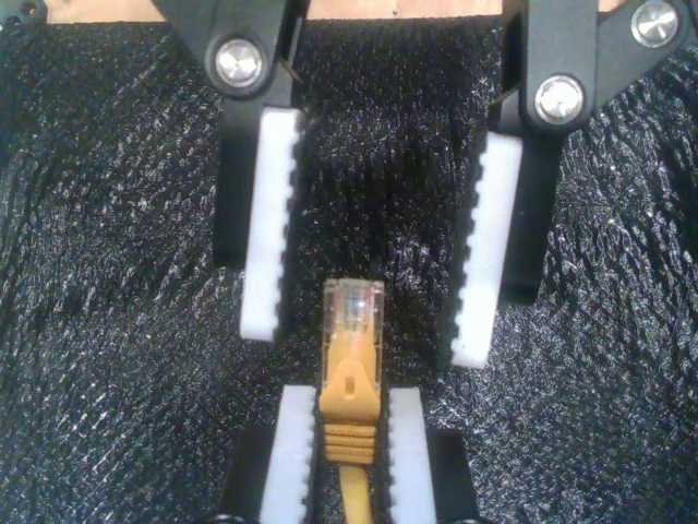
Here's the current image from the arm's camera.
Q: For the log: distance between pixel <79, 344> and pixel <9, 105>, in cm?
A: 16.5 centimeters
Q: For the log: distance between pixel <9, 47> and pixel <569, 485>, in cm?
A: 45.6 centimeters
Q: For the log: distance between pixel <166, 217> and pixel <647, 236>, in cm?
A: 30.1 centimeters
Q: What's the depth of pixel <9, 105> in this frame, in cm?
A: 44.0 centimeters
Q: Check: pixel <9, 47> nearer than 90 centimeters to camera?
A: yes
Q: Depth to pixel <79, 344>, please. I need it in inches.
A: 16.6 inches
